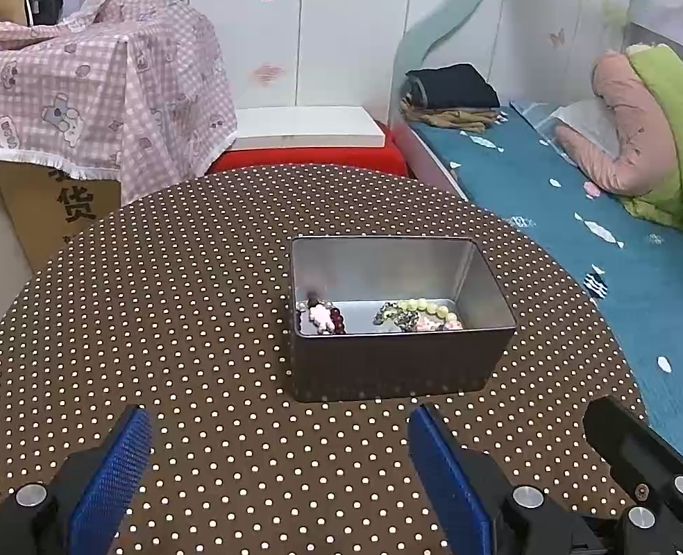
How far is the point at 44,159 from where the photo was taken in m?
0.77

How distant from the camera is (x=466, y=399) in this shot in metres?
0.30

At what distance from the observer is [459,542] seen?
74mm

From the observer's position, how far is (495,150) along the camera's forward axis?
134.5 cm

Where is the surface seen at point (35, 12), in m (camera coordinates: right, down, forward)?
(-0.914, -0.868, 0.897)

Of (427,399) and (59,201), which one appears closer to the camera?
(427,399)

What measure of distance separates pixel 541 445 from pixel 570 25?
1.94 m

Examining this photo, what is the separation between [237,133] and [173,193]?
0.99 metres

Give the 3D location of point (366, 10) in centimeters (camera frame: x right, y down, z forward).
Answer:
(12.4, -100.3, 138.8)

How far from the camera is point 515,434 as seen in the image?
0.28 m

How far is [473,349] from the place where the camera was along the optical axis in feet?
0.87

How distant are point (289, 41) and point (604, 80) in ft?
3.88

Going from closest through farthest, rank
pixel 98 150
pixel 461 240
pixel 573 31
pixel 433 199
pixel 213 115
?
pixel 461 240
pixel 433 199
pixel 98 150
pixel 213 115
pixel 573 31

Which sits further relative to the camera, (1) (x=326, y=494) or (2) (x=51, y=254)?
(2) (x=51, y=254)

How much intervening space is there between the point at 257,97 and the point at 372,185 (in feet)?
4.08

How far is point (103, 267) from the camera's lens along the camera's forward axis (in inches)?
14.28

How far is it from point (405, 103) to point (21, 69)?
1282mm

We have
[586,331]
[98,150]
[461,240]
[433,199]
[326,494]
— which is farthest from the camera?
[98,150]

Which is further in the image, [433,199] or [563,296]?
[433,199]

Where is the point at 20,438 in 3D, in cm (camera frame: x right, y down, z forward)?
(-22.2, 11.2, 22.3)

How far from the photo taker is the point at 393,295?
0.35 m

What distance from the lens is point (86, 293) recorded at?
1.099 ft

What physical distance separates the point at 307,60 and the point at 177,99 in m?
0.70
